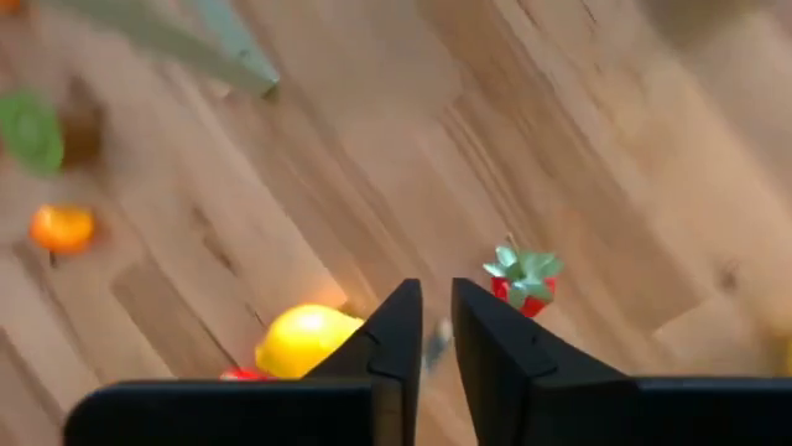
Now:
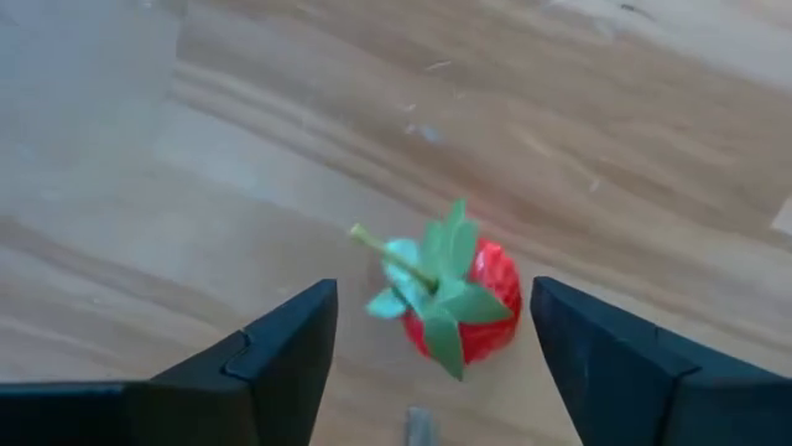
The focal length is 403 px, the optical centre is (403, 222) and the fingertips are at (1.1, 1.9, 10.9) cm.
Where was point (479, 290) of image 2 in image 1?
[545, 288]
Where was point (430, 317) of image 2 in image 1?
[515, 286]
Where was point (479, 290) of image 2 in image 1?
[545, 288]
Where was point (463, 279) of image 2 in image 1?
[541, 280]
